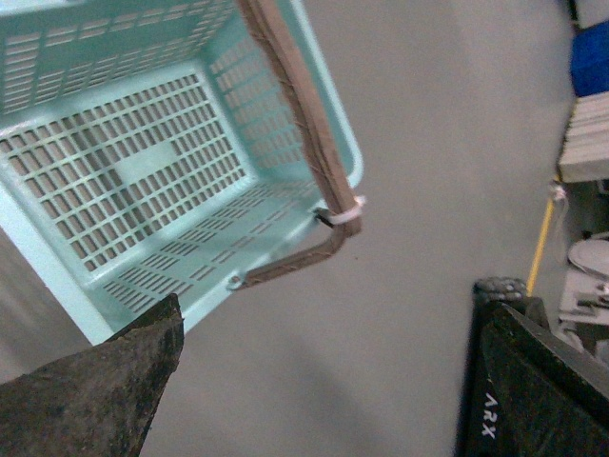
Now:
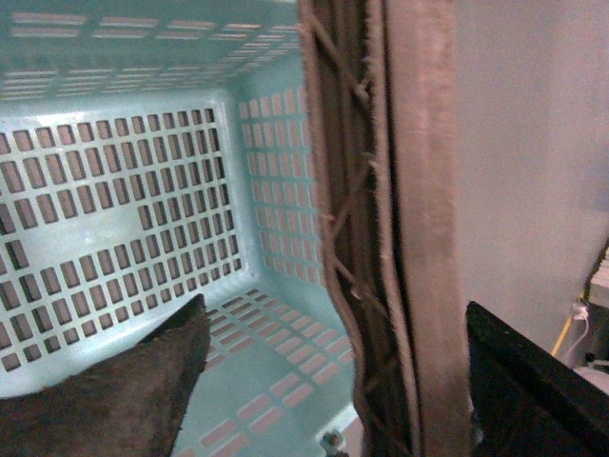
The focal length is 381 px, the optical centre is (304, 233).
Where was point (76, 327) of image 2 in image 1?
[157, 219]
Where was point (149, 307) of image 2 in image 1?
[195, 205]
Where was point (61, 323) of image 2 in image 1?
[149, 217]
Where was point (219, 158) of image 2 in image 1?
[208, 104]
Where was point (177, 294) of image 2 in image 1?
[209, 195]
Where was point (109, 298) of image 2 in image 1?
[171, 200]
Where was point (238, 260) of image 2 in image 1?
[241, 169]
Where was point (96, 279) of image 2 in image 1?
[160, 189]
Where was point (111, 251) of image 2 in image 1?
[163, 171]
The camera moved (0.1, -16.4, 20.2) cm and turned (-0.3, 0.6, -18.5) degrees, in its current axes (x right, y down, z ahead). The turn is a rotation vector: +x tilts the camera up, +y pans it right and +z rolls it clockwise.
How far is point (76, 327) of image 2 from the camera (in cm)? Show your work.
In image 1: (157, 219)
Lens distortion: small
Without the rotation = (157, 219) rotated by (0.3, -0.6, 18.5) degrees = (165, 170)
Parallax in y = 170 − 327 = -157 px
Pixels from centre = 170 − 233 = -63 px
Depth = (focal length × move down − pixels from centre × move ahead) ÷ parallax = (381 × (-16.4) − (-63) × 20.2) ÷ (-157) = (-6248.4 − (-1272.6)) ÷ (-157) = -4975.8 ÷ (-157) = 31.7 cm
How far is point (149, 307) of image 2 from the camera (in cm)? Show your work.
In image 1: (195, 205)
Lens distortion: small
Without the rotation = (195, 205) rotated by (0.3, -0.6, 18.5) degrees = (206, 169)
Parallax in y = 169 − 307 = -138 px
Pixels from centre = 169 − 233 = -64 px
Depth = (focal length × move down − pixels from centre × move ahead) ÷ parallax = (381 × (-16.4) − (-64) × 20.2) ÷ (-138) = (-6248.4 − (-1292.8)) ÷ (-138) = -4955.6 ÷ (-138) = 35.9 cm
